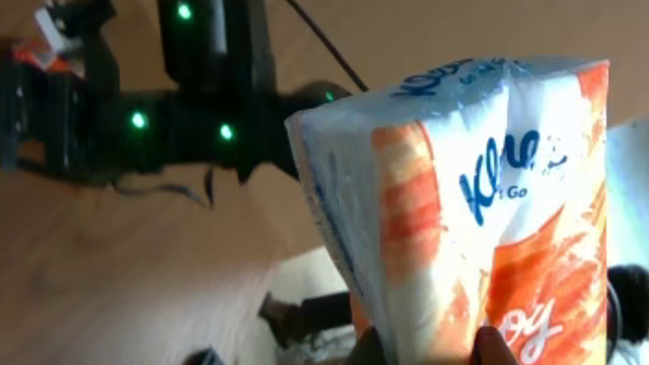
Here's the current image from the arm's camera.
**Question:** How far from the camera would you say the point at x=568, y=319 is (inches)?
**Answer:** About 4.4 in

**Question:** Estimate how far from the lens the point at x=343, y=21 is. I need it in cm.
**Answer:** About 90.4 cm

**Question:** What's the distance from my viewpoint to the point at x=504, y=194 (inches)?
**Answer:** About 3.8 in

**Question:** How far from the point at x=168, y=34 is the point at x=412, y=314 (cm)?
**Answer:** About 37.7 cm

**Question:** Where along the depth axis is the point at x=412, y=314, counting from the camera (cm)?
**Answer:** About 7.9 cm

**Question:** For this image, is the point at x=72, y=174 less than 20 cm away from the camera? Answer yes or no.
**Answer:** No

